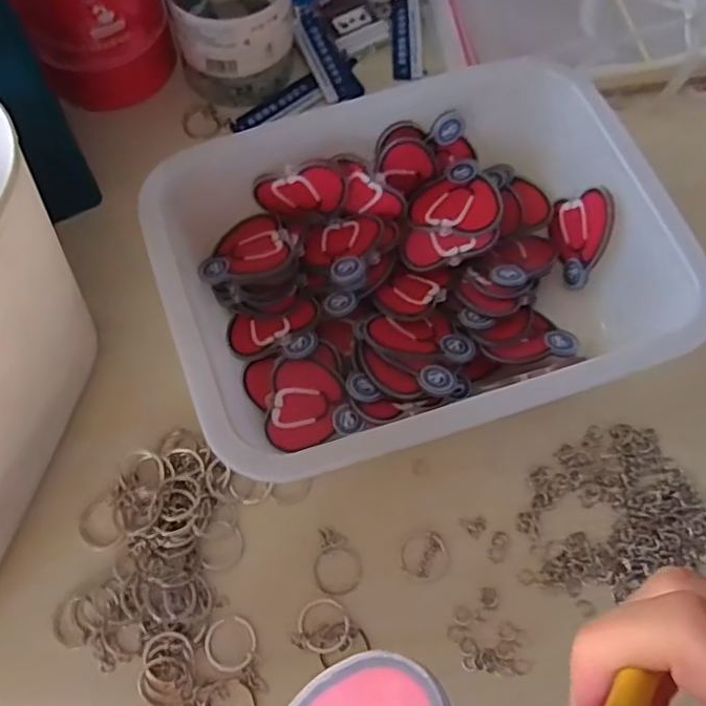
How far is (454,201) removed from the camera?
371 millimetres

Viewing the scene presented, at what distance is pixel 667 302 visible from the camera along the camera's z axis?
0.330 m

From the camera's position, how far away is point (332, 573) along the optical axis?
31.2cm

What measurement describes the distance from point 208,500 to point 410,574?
10.7cm

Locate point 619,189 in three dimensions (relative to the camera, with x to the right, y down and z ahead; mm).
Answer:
(136, -83, 347)

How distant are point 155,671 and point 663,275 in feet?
1.023

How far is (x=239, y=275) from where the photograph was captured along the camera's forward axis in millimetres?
350

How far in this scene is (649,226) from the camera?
1.104 ft

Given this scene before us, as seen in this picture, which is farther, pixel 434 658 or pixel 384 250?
pixel 384 250

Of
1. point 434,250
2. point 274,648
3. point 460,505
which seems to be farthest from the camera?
point 434,250

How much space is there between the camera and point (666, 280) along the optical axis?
33.1cm

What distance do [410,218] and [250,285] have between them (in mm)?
100

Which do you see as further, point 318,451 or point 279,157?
point 279,157

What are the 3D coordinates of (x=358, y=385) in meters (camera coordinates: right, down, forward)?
(0.002, 0.017, 0.324)

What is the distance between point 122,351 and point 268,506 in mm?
123

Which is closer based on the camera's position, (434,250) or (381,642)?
(381,642)

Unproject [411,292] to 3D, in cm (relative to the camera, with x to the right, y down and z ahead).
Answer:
(3.2, -3.3, 35.6)

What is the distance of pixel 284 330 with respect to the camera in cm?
34.2

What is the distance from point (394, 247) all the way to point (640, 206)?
124 mm

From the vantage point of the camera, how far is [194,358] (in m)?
0.286

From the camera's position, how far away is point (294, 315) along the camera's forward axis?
347mm

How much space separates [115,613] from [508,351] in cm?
23.7

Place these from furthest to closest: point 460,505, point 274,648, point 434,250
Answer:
point 434,250, point 460,505, point 274,648
